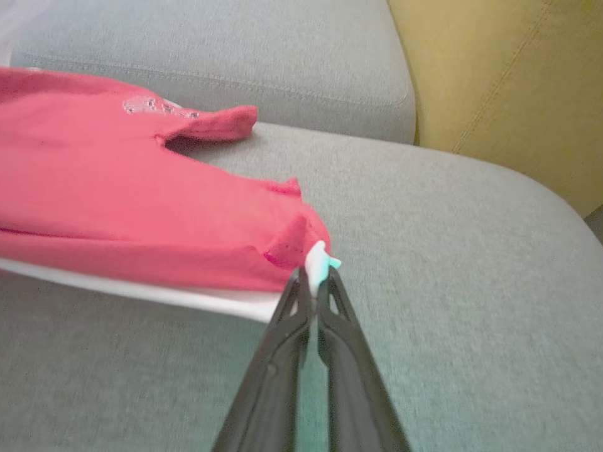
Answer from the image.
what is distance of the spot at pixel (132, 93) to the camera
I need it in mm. ~244 millimetres
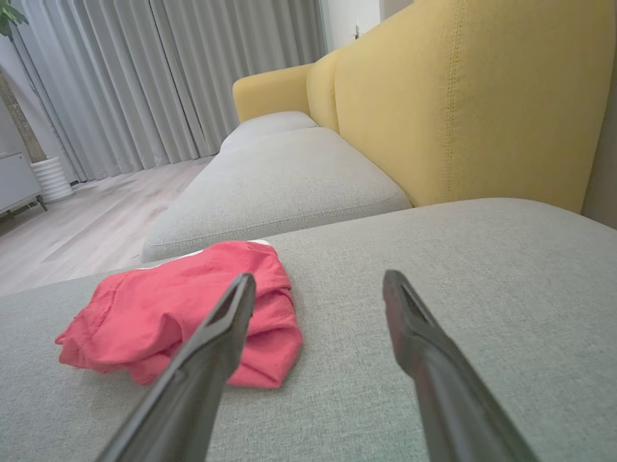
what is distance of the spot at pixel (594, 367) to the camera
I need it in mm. ~180 millimetres
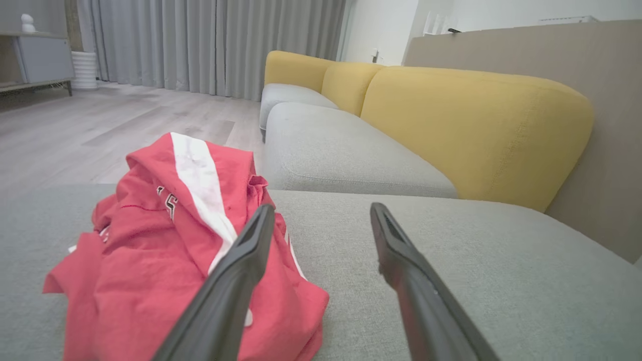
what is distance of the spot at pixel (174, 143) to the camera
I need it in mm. ~243 millimetres
